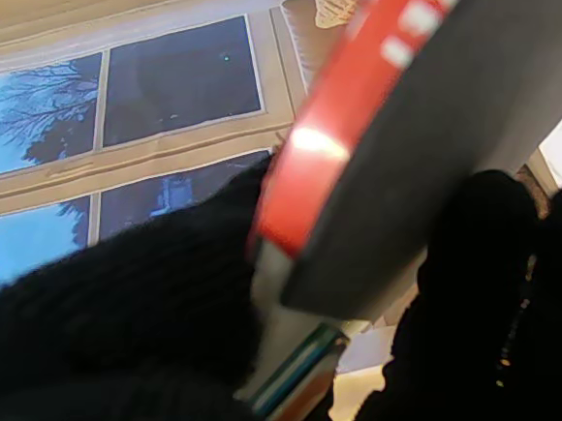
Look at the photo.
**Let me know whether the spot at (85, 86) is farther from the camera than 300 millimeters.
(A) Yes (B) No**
A

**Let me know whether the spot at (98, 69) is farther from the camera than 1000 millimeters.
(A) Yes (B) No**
B

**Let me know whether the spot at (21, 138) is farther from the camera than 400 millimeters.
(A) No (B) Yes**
B

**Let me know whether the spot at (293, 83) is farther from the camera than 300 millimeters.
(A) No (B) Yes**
B

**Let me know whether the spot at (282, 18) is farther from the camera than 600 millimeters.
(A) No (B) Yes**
B

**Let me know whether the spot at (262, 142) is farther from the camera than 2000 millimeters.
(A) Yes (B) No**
B

